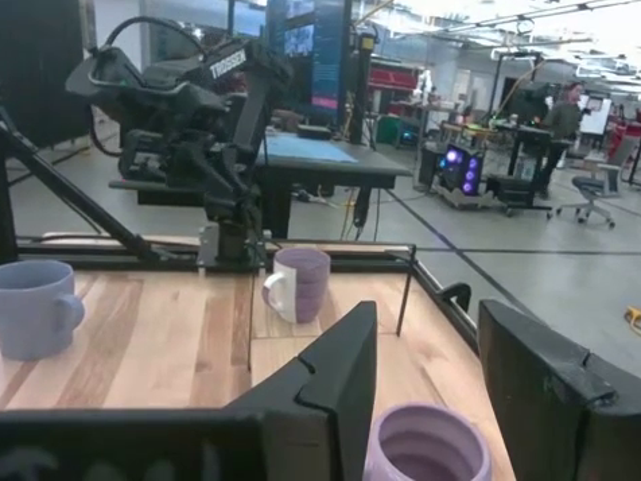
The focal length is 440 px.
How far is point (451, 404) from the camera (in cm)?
54.8
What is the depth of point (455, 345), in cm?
67.6
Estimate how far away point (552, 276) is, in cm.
322.5
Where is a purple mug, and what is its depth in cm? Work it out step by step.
Position in the image: (295, 286)
Endpoints: (284, 319), (308, 248)
Apparent size = √((308 − 284)² + (319 − 248)²) = 75 px
Real size ≈ 11.4 cm
Depth = focal length × real size / apparent size = 440 × 11.4 / 75 = 66.9 cm
